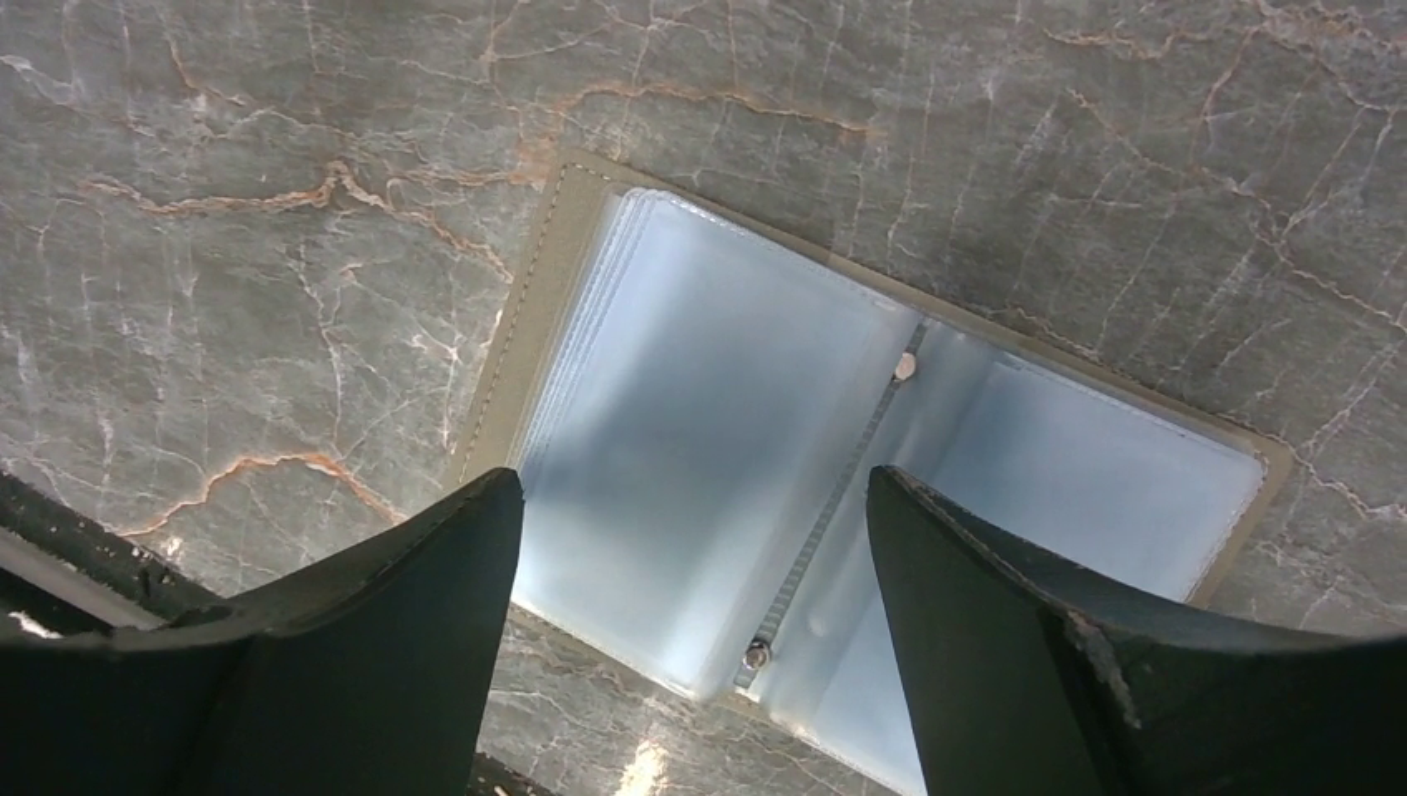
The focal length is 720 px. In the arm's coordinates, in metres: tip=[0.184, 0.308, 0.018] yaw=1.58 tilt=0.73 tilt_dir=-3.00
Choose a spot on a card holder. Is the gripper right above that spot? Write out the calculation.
Card holder: pixel (747, 463)
Going straight down, the gripper lands at: (700, 471)
Gap right in the image ≈ 0.010 m
Gap up in the image ≈ 0.002 m
Image right, in the arm's axes = (cos(yaw), sin(yaw)) = (cos(1.58), sin(1.58)) = (-0.009, 1.000)
Image up, in the arm's axes = (-sin(yaw), cos(yaw)) = (-1.000, -0.009)
Move = gap right * image right + gap up * image up = 0.010 * (-0.009, 1.000) + 0.002 * (-1.000, -0.009) = (-0.002, 0.010) m
Goal = tip + move = (0.184, 0.308) + (-0.002, 0.010) = (0.182, 0.318) m
Distance to move = sqrt((-0.002)^2 + 0.010^2) = 0.010 m
Lined up (within 0.02 m)? 0.010 < 0.02, so yes
